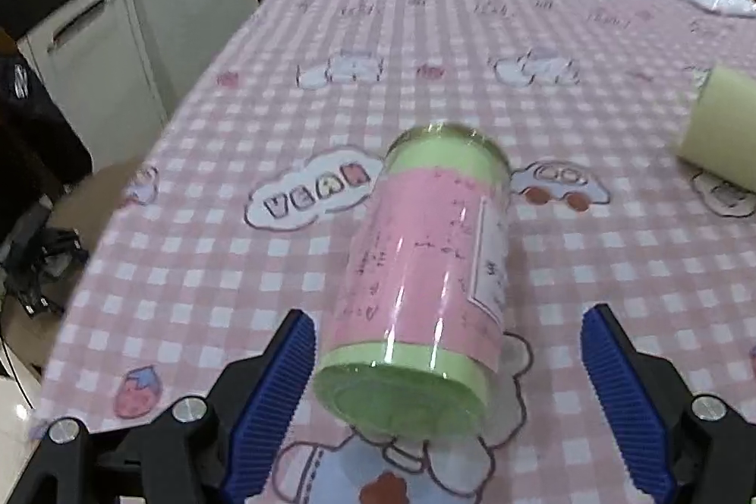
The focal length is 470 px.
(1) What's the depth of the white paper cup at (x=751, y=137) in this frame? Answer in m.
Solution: Around 0.262 m
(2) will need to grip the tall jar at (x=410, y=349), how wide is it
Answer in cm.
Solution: Around 6.1 cm
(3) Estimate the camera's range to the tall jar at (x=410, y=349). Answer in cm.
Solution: Around 14.2 cm
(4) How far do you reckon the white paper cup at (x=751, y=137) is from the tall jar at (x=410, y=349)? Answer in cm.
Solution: Around 26.1 cm
